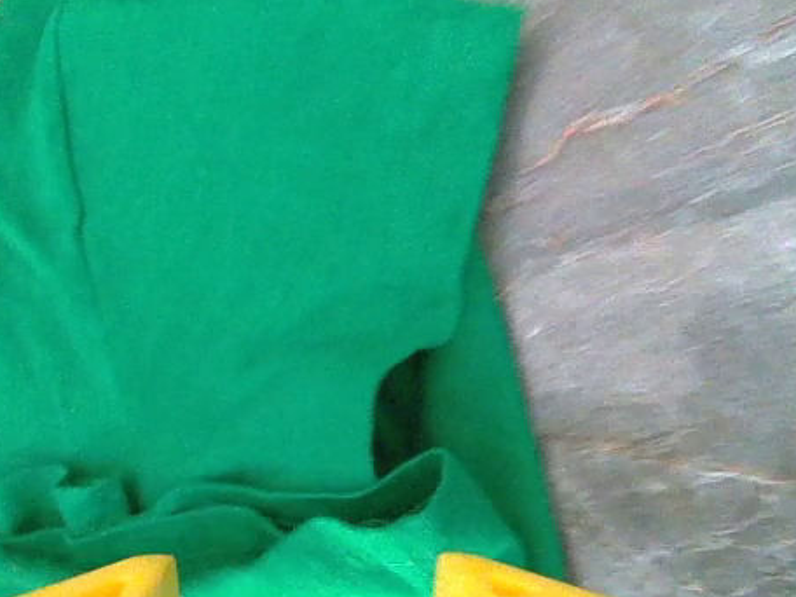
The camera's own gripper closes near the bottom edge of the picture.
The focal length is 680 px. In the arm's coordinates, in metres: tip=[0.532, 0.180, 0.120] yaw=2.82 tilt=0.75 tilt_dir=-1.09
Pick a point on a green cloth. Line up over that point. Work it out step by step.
Green cloth: at (210, 142)
Where the gripper would land: (491, 493)
Offset right in the image ≈ -0.094 m
Offset up in the image ≈ 0.102 m
Image right, in the arm's axes = (cos(yaw), sin(yaw)) = (cos(2.82), sin(2.82)) = (-0.949, 0.316)
Image up, in the arm's axes = (-sin(yaw), cos(yaw)) = (-0.316, -0.949)
Move = offset right × image right + offset up × image up = -0.094 × (-0.949, 0.316) + 0.102 × (-0.316, -0.949) = (0.057, -0.127) m
Target = tip + move = (0.532, 0.180) + (0.057, -0.127) = (0.589, 0.053) m
Length of the move = √(0.057² + (-0.127)²) = 0.139 m
Already lined up (within 0.02 m)? 0.139 ≥ 0.02, so no
